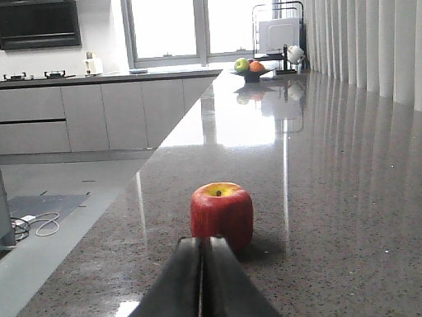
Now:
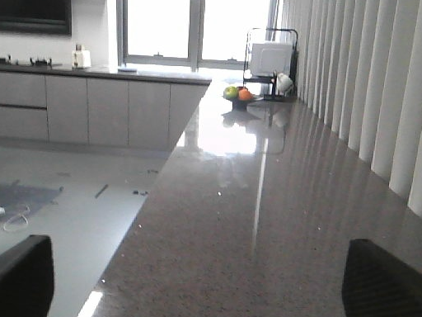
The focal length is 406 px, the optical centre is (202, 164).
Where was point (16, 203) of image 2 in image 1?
[45, 211]
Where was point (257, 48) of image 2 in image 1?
[264, 26]
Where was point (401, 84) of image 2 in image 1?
[413, 2]
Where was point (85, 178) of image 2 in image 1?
[109, 180]
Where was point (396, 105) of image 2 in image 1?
[411, 25]
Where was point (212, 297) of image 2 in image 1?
hidden
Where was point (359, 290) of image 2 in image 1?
on the gripper
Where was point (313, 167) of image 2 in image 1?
[333, 106]
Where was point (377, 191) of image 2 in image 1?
[403, 113]
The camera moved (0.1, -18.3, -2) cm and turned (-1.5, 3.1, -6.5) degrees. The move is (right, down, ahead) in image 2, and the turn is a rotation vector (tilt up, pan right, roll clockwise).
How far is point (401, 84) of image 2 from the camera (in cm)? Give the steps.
Match in image 1: (413, 2)
Lens distortion: small
With the camera's turn undone = (413, 2) rotated by (1.5, -3.1, 6.5) degrees = (405, 18)
Parallax in y = 18 - 84 = -66 px
Pixels from centre = 18 - 164 = -146 px
Depth = (focal length × move down - pixels from centre × move ahead) / parallax = (406 × (-18.3) - (-146) × (-2)) / (-66) = (-7429.8 - 292) / (-66) = -7721.8 / (-66) = 117.0 cm
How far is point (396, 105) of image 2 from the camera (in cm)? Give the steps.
Match in image 1: (411, 25)
Lens distortion: small
With the camera's turn undone = (411, 25) rotated by (1.5, -3.1, 6.5) degrees = (400, 40)
Parallax in y = 40 - 105 = -65 px
Pixels from centre = 40 - 164 = -124 px
Depth = (focal length × move down - pixels from centre × move ahead) / parallax = (406 × (-18.3) - (-124) × (-2)) / (-65) = (-7429.8 - 248) / (-65) = -7677.8 / (-65) = 118.1 cm
